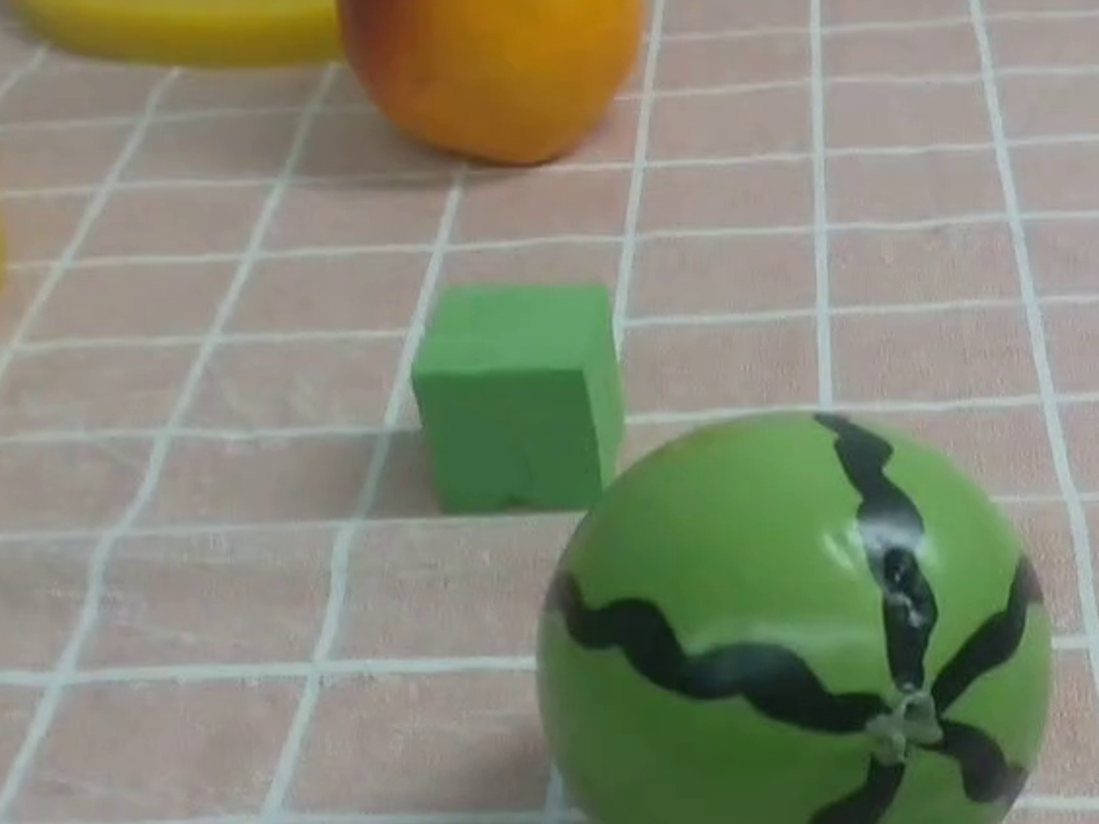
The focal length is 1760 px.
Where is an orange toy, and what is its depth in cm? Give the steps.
Location: (486, 10)
Edge pixels: (343, 45), (640, 45)
Size in the image = 640 - 343 = 297 px
True size ~ 7.7 cm
Distance = focal length * true size / size in the image = 1760 * 7.7 / 297 = 45.6 cm
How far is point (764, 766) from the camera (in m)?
0.235
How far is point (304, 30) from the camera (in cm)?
53.3
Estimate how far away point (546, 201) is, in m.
0.467
